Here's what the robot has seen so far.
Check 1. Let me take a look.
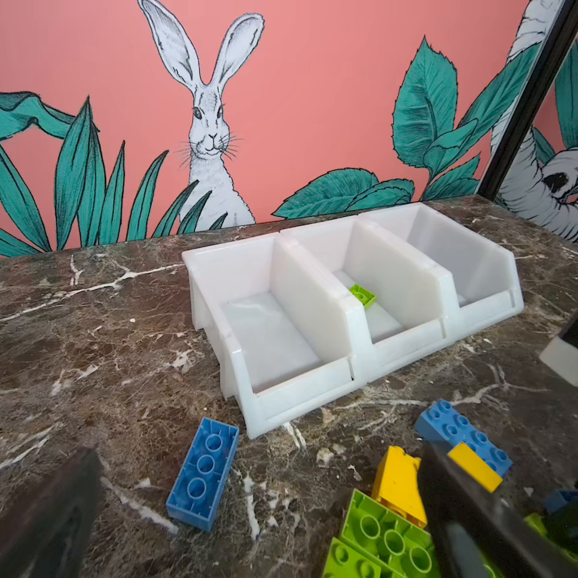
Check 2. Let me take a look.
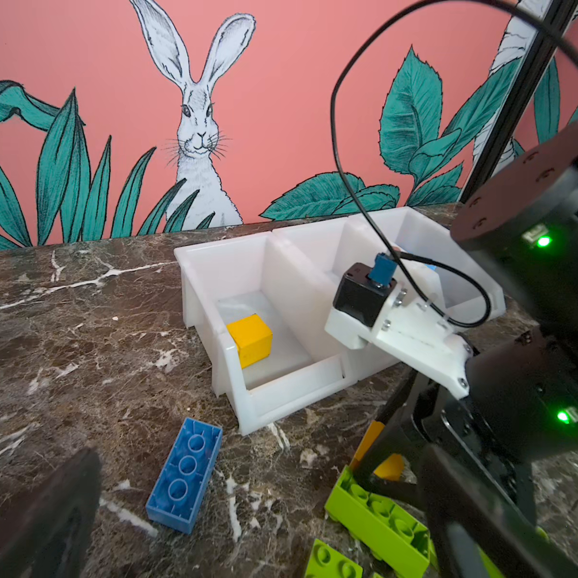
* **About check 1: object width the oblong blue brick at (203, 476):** 1.4 inches
